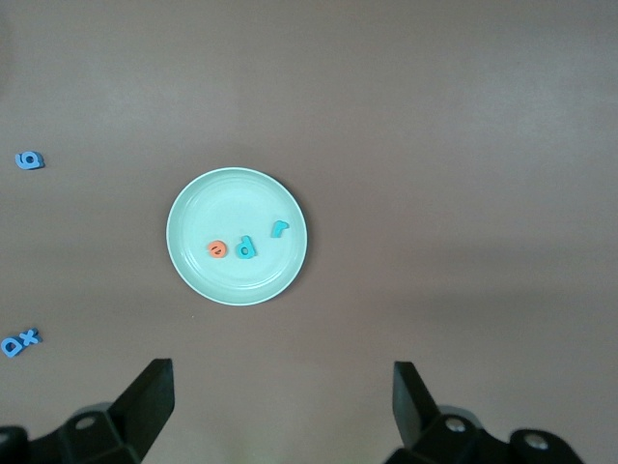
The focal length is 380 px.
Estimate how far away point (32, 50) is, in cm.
50.9
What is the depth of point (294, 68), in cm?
50.3
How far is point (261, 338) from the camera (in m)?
0.582
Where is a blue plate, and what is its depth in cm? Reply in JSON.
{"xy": [237, 207], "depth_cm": 53.7}
